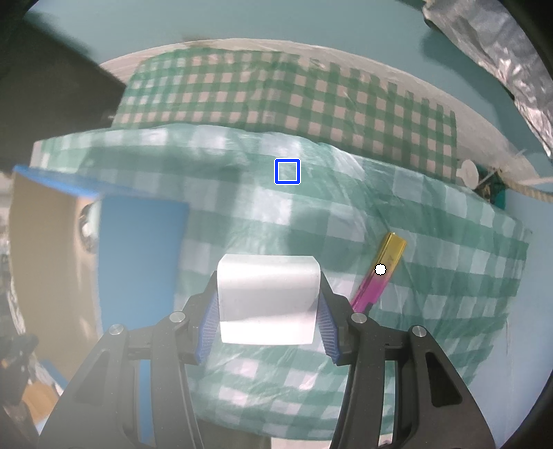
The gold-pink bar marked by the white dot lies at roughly 16.7 cm from the camera.
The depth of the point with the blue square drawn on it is 18.0 cm.
